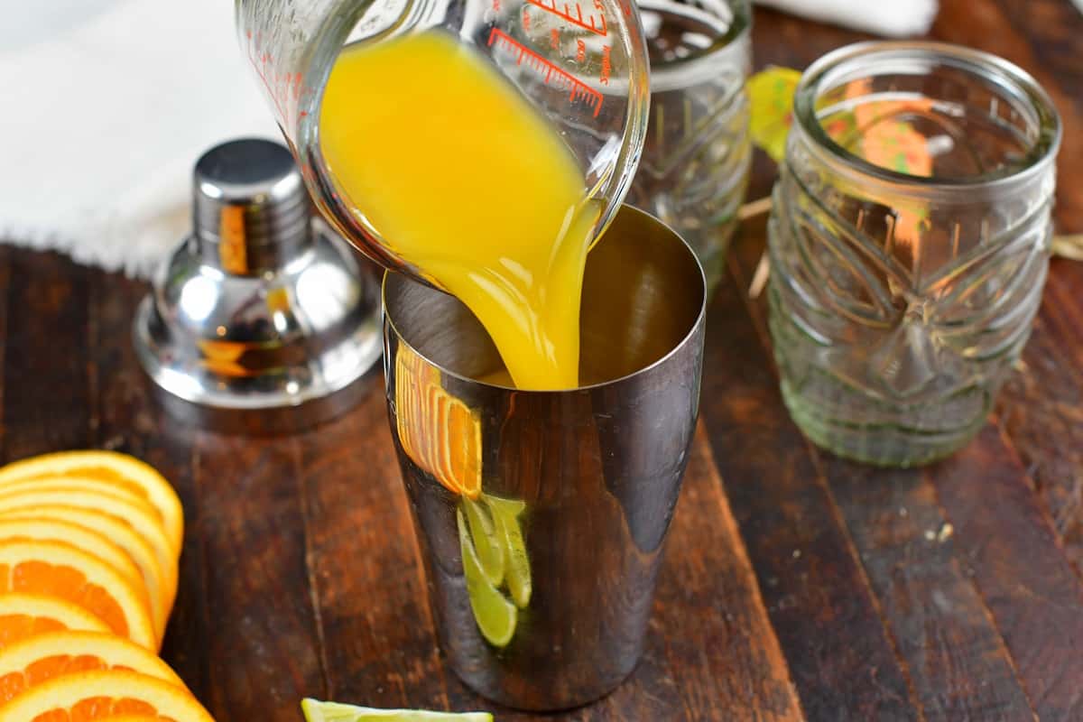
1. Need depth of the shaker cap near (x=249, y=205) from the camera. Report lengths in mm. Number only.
660
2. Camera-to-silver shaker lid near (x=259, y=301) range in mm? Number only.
676
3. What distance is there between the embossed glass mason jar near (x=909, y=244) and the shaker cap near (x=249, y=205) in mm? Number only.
211
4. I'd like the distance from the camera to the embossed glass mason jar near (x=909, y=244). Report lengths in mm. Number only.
619
